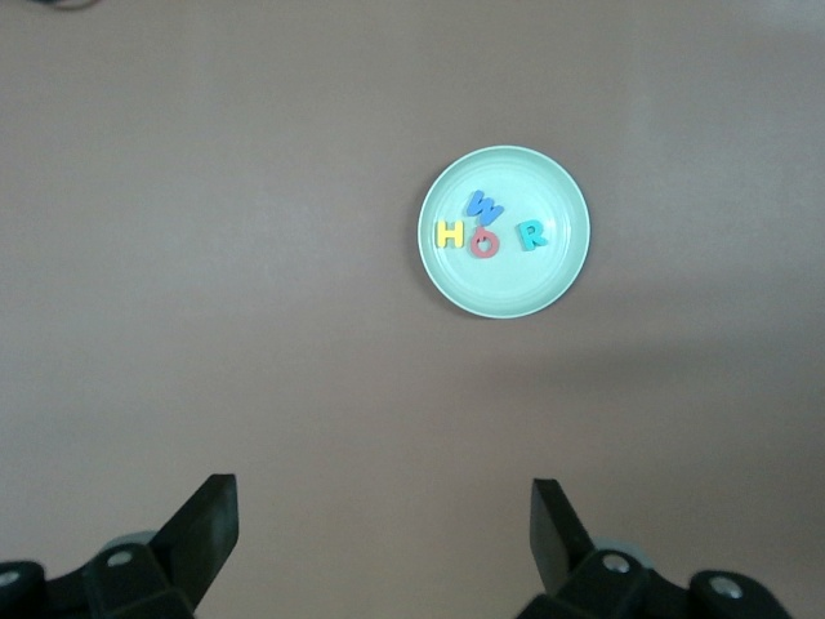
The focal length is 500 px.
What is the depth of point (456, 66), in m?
0.593
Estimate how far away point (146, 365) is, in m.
0.640
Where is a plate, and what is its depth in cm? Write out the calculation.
Pixel: (505, 219)
Opposite edges: (418, 232), (589, 232)
Size in pixels = 589 - 418 = 171 px
Physical size ≈ 20.1 cm
Distance = focal length * physical size / size in pixels = 500 * 20.1 / 171 = 58.8 cm
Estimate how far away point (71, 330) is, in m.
0.638
